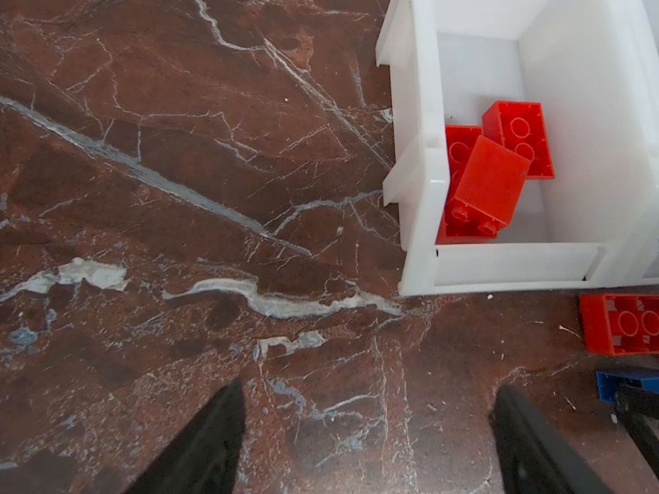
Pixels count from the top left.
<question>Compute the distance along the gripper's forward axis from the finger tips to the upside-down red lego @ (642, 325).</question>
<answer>0.097 metres</answer>
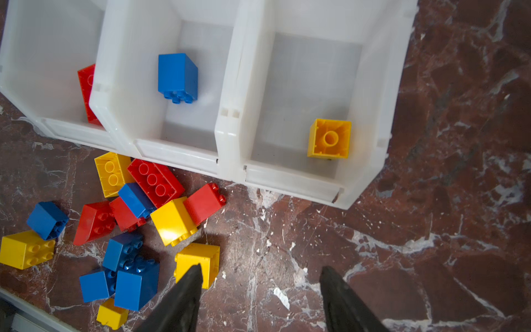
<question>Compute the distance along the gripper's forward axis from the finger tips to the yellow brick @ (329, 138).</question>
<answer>0.110 metres</answer>
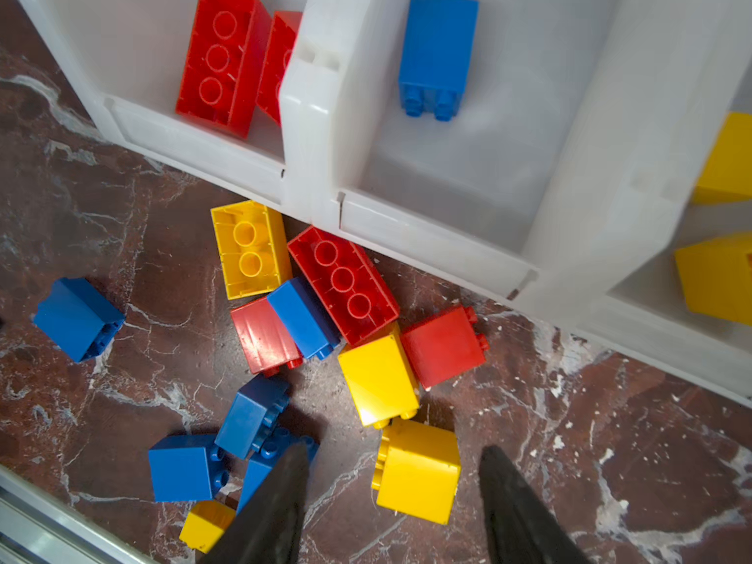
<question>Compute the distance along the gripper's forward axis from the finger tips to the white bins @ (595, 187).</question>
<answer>0.068 metres</answer>
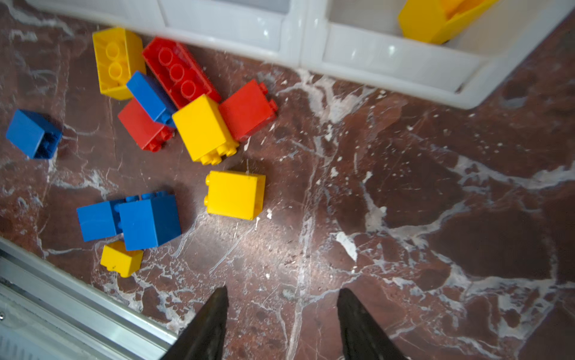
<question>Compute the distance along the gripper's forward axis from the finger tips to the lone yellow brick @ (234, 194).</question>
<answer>0.075 metres</answer>
